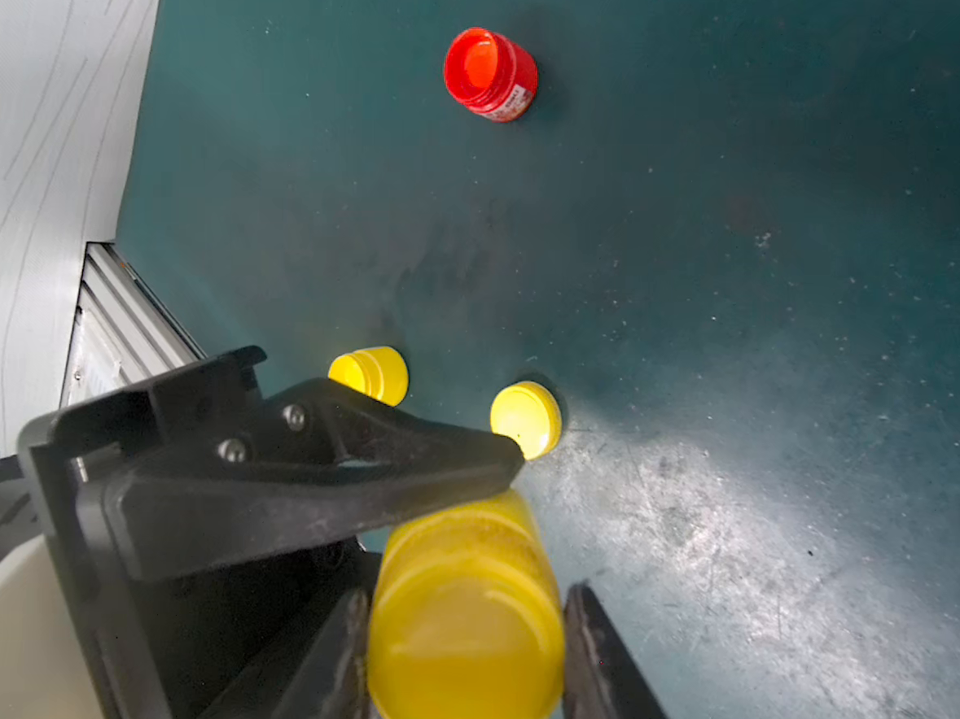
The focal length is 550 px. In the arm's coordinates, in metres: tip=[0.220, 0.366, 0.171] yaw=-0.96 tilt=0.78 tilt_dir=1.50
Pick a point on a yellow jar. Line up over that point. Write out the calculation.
Yellow jar: at (464, 617)
Going straight down, the gripper lands at: (457, 623)
Error right in the image ≈ 0.007 m
Error up in the image ≈ 0.006 m
Image right, in the arm's axes = (cos(yaw), sin(yaw)) = (cos(-0.96), sin(-0.96)) = (0.574, -0.819)
Image up, in the arm's axes = (-sin(yaw), cos(yaw)) = (0.819, 0.574)
Move = error right × image right + error up × image up = 0.007 × (0.574, -0.819) + 0.006 × (0.819, 0.574) = (0.009, -0.002) m
Goal = tip + move = (0.220, 0.366) + (0.009, -0.002) = (0.229, 0.364) m
Distance to move = √(0.009² + (-0.002)²) = 0.009 m
Already lined up (within 0.02 m)? 0.009 < 0.02, so yes
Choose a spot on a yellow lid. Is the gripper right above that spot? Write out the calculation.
Yellow lid: at (523, 417)
Going straight down, the gripper lands at: (457, 623)
Error right in the image ≈ -0.075 m (measured parallel to the ground, though from here the point appears right of the landing spot)
Error up in the image ≈ 0.003 m
Image right, in the arm's axes = (cos(yaw), sin(yaw)) = (cos(-0.96), sin(-0.96)) = (0.574, -0.819)
Image up, in the arm's axes = (-sin(yaw), cos(yaw)) = (0.819, 0.574)
Move = error right × image right + error up × image up = -0.075 × (0.574, -0.819) + 0.003 × (0.819, 0.574) = (-0.041, 0.063) m
Goal = tip + move = (0.220, 0.366) + (-0.041, 0.063) = (0.179, 0.429) m
Distance to move = √((-0.041)² + 0.063²) = 0.075 m
Lined up (within 0.02 m)? 0.075 ≥ 0.02, so no
